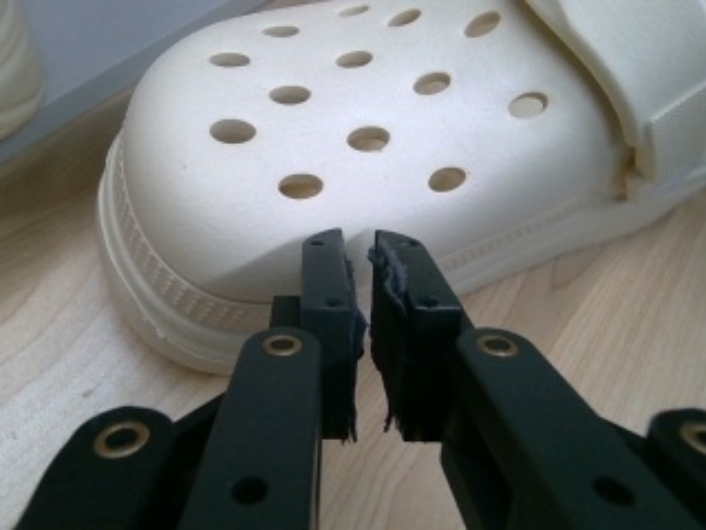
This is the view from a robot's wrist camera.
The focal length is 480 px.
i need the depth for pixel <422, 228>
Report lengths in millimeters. 102 millimeters from the camera.
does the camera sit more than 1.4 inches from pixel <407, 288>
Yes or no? Yes
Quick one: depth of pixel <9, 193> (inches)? Close to 5.5 inches.
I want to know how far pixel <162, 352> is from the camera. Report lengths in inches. I'd estimate 5.2 inches.
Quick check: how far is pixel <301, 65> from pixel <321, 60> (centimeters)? Looks like 0.5 centimeters.
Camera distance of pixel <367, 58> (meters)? It's roughly 0.119 meters from the lens.
